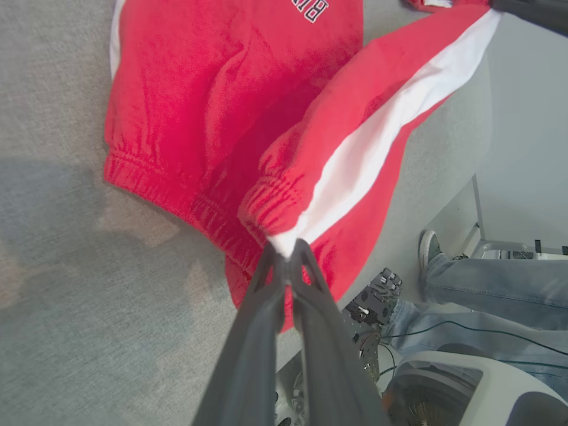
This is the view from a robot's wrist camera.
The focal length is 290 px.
**Question:** Does pixel (x=191, y=286) fall at a range of less than 15 centimeters from the camera? Yes or no?
**Answer:** no

**Question:** In terms of distance from the camera, does pixel (x=134, y=263) exceed pixel (x=205, y=354)? Yes or no?
**Answer:** no

**Question:** Please report how much more distance separates the camera from pixel (x=161, y=390) than from pixel (x=112, y=155). (Unit: centimeters) Digits only.
**Answer:** 3.2

